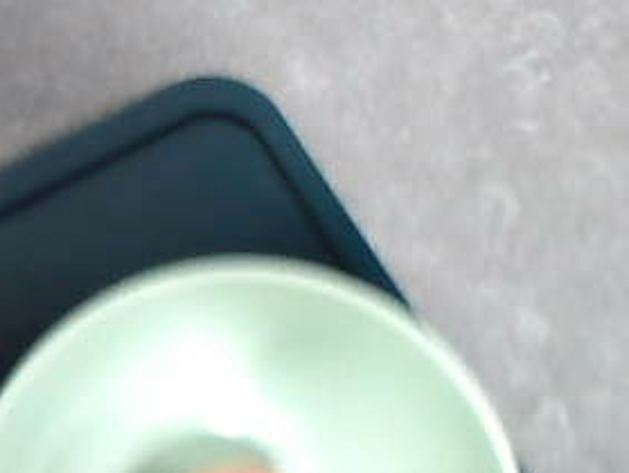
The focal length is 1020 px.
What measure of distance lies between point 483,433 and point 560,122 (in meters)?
0.138

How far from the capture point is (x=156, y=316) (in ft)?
0.845

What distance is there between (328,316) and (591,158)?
0.133 metres

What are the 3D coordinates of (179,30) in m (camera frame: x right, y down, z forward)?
(-0.045, -0.069, 0.347)

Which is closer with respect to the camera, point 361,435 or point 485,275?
point 361,435

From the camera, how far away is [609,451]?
0.319 metres

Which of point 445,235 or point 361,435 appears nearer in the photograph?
point 361,435

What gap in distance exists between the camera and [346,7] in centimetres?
35.9

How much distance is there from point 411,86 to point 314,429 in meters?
0.127

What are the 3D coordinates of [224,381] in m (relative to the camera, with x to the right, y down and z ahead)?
(-0.025, 0.040, 0.282)

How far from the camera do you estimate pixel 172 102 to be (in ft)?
1.077

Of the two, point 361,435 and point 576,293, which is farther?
point 576,293

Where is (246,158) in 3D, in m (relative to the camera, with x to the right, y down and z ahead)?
(-0.022, -0.025, 0.330)

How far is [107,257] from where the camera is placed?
31.3 cm

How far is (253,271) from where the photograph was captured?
25.9 centimetres

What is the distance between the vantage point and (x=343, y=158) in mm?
338

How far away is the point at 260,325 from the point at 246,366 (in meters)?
0.017

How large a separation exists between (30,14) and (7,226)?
0.076 m

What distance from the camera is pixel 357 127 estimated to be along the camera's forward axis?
34.3cm

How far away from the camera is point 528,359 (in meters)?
0.325

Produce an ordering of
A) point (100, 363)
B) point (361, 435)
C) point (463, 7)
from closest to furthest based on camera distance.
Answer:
point (100, 363) < point (361, 435) < point (463, 7)

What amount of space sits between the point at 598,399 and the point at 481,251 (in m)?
0.060

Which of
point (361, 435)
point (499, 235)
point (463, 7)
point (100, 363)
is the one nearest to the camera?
point (100, 363)
